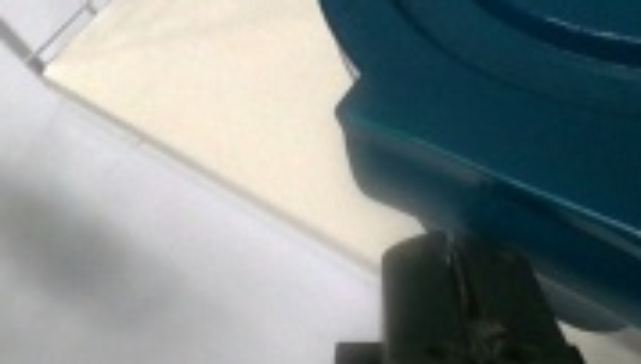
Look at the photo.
- Give the 3D distance separating the point at (160, 127) and the point at (225, 99). Give it in inches.
= 0.8
- Give the 3D distance separating the point at (77, 272) and the point at (30, 12). Give it in inches.
= 6.0
- Give the 3D distance separating the point at (520, 59) and the point at (318, 178). Give it in inches.
= 4.1
- How far is the point at (246, 12) from me, looking through this camera? Give it in inches.
= 10.0
- Give me the range from the camera to the point at (225, 99). Give it in inches.
= 9.1
- what is distance of the point at (318, 178) to the camera
Give it in inches.
= 7.8
